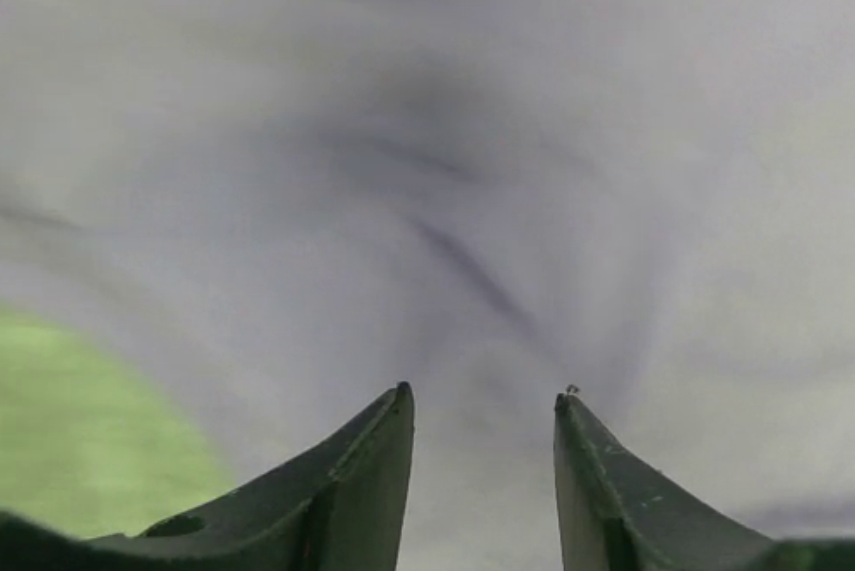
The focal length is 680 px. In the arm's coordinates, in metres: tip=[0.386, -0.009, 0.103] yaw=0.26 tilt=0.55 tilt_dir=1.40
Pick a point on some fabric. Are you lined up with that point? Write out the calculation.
Fabric: pixel (709, 168)
Going straight down, the gripper lands at: (427, 279)
Gap right in the image ≈ 0.102 m
Gap up in the image ≈ 0.035 m
Image right, in the arm's axes = (cos(yaw), sin(yaw)) = (cos(0.26), sin(0.26)) = (0.966, 0.257)
Image up, in the arm's axes = (-sin(yaw), cos(yaw)) = (-0.257, 0.966)
Move = gap right × image right + gap up × image up = 0.102 × (0.966, 0.257) + 0.035 × (-0.257, 0.966) = (0.090, 0.060) m
Target = tip + move = (0.386, -0.009) + (0.090, 0.060) = (0.476, 0.051) m
Distance to move = √(0.090² + 0.060²) = 0.108 m
Lined up (within 0.02 m)? 0.108 ≥ 0.02, so no
